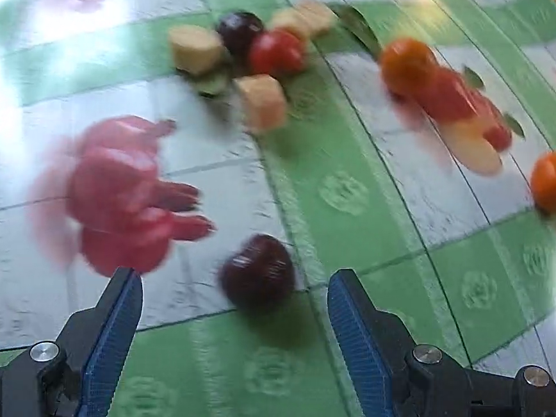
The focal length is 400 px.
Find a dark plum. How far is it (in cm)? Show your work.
Pixel: (261, 278)
Endpoints: (230, 303), (287, 251)
Span in pixels = sqrt((287 - 230)^2 + (303 - 251)^2) = 77 px
True span ≈ 2.8 cm
Depth = focal length * true span / span in pixels = 400 * 2.8 / 77 = 14.5 cm
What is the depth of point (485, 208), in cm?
18.1
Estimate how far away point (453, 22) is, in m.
0.28
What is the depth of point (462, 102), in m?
0.22
